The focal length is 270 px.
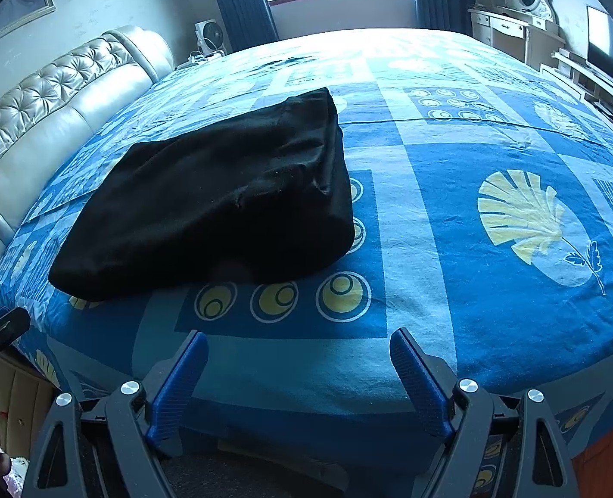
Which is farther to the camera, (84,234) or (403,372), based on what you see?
(84,234)

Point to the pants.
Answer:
(219, 201)

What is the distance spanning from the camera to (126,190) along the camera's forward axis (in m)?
0.257

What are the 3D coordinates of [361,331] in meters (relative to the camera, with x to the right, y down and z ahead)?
(0.032, 0.047, 0.145)

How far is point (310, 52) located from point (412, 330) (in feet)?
3.022

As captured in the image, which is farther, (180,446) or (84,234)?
(84,234)

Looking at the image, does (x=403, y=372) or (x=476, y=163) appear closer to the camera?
(x=403, y=372)

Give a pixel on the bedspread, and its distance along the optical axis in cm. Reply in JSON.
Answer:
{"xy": [490, 318], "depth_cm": 12.8}

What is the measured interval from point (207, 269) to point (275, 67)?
27.43 inches

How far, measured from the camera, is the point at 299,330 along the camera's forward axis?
153 millimetres

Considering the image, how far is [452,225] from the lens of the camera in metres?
0.178

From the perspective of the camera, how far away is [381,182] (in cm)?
22.2

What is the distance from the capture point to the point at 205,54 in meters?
1.911

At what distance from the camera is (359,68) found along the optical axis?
18.52 inches

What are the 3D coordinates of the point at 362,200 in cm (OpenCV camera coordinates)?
(4.6, -4.0, 21.2)

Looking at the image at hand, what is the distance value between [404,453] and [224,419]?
0.105 metres

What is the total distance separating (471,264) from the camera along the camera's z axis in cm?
15.4

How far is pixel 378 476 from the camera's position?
0.100 meters

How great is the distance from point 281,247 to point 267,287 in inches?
1.15
